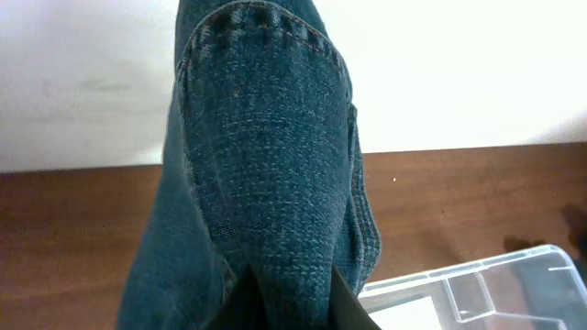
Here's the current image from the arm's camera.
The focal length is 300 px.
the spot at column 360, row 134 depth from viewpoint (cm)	47.6
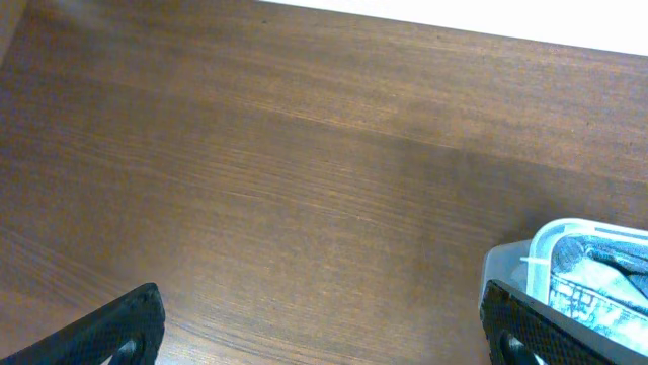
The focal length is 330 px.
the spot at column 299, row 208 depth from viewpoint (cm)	37.7
